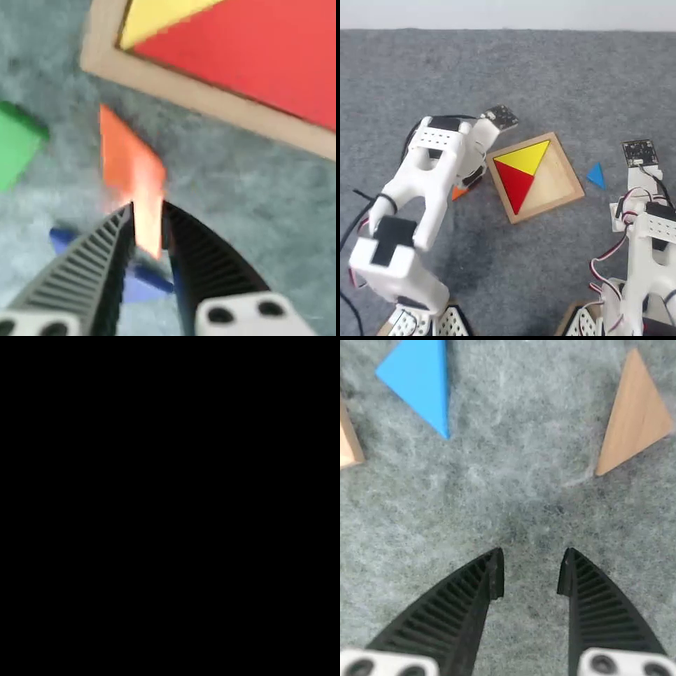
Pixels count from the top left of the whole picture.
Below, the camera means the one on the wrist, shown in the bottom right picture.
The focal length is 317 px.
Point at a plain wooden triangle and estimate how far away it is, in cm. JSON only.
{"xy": [636, 410], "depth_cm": 12.2}
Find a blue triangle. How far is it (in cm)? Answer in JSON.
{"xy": [420, 378], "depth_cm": 11.7}
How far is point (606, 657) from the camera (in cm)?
6.8
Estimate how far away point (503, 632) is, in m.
0.140
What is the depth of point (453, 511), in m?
0.131
